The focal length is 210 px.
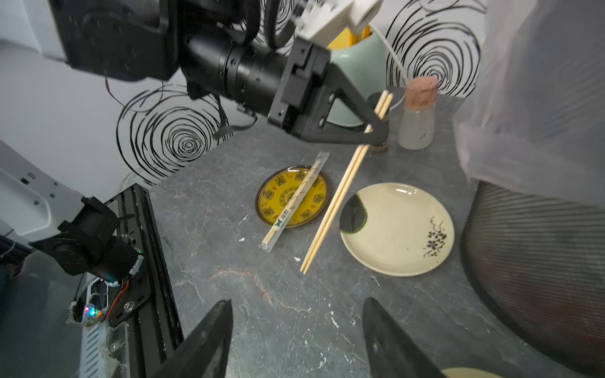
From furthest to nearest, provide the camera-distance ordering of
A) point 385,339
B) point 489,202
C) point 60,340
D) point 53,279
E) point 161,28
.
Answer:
point 53,279 → point 60,340 → point 489,202 → point 161,28 → point 385,339

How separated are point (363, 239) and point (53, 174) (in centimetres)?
73.8

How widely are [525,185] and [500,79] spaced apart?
0.225ft

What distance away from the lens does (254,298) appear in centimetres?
31.3

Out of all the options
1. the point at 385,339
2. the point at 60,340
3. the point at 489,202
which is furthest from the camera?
the point at 60,340

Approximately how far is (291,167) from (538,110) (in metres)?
0.38

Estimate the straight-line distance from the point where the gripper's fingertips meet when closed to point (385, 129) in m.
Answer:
0.17

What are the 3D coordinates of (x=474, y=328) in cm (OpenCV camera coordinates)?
(19.1, 14.0, 22.7)

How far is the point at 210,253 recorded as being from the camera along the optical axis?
0.39 m

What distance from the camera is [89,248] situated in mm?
323

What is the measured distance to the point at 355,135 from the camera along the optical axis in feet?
0.64

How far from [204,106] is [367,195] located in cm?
56.5

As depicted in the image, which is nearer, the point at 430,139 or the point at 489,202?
the point at 489,202

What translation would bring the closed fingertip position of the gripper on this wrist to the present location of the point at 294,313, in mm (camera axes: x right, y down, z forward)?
(-3, 106, 189)

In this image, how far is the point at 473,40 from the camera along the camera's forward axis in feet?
1.50

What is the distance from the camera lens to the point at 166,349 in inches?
11.68

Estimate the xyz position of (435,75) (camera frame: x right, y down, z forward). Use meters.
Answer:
(0.359, -0.271, 0.545)

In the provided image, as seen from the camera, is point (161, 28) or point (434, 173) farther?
point (434, 173)

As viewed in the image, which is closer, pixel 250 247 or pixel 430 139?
pixel 250 247

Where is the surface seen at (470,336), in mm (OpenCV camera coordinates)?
(185, 146, 223)

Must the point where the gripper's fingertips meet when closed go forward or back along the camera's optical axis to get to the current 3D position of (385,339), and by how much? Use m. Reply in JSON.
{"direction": "back", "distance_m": 0.024}

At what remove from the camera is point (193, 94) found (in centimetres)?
22.6

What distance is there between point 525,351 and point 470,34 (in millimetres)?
544

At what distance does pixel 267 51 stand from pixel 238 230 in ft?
0.99

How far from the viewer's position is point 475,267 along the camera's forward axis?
238 millimetres

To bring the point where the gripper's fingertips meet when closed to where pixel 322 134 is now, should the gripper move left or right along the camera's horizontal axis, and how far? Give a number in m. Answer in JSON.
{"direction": "right", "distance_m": 0.023}

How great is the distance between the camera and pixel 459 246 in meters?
0.28
